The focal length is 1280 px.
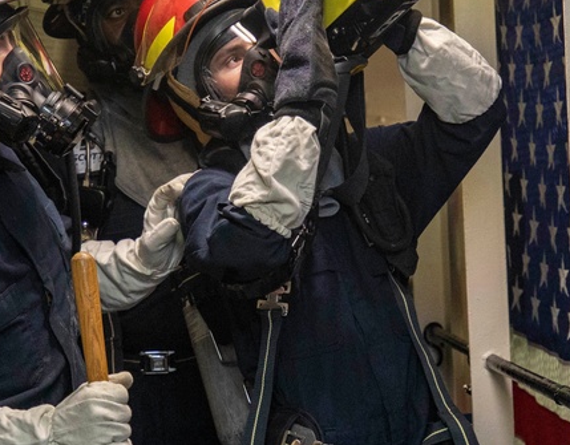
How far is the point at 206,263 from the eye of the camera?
253 cm

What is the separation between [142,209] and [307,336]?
3.14 ft

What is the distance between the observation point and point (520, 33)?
325cm

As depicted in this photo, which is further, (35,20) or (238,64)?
(35,20)

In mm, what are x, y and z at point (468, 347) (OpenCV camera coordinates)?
(479, 326, 3318)

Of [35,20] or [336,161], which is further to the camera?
[35,20]

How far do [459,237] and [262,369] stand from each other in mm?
1340

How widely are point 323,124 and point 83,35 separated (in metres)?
1.53

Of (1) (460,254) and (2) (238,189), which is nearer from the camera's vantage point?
(2) (238,189)

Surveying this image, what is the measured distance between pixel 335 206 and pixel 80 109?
574 mm

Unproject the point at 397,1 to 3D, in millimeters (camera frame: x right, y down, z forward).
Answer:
(229, -446, 2594)

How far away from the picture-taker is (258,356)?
2.72 meters

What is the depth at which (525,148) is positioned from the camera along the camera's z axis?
10.5 ft

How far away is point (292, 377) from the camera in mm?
2664

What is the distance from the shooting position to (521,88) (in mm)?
3232

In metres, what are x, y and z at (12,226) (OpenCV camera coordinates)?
(-0.54, 0.01, 2.55)

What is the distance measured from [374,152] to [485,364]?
577 millimetres

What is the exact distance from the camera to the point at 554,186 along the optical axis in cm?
301

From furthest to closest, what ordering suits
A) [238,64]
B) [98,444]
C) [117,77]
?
1. [117,77]
2. [238,64]
3. [98,444]

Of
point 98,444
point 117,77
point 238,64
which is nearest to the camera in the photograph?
point 98,444

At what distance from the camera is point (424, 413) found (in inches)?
106

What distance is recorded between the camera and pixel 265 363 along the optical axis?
2632 millimetres

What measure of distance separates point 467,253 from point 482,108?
0.39 metres
